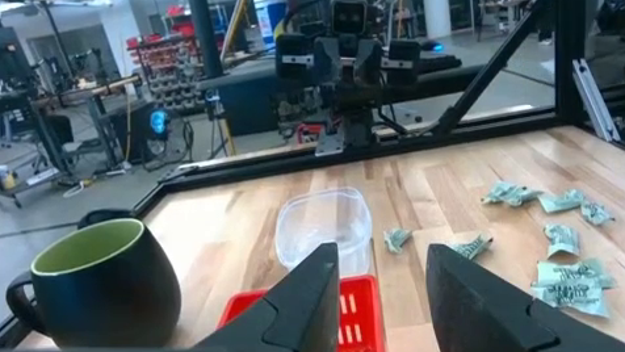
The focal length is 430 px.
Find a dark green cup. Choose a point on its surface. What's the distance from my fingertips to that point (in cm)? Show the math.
Where the fingertips would meet: at (384, 262), depth ~ 11.0 cm
Dark green cup: at (103, 281), depth ~ 30.5 cm
Forward = object depth - fingertip depth = 30.5 - 11.0 = 19.5 cm
Right of the fingertips ~ -18.5 cm
Down from the fingertips ~ 4.9 cm
Straight-line distance = sqrt(forward**2 + right**2 + down**2) = sqrt(19.5**2 + (-18.5)**2 + 4.9**2) = 27.3 cm
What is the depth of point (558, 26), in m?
0.587
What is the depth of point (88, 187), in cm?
288.3
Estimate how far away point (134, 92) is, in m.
3.310
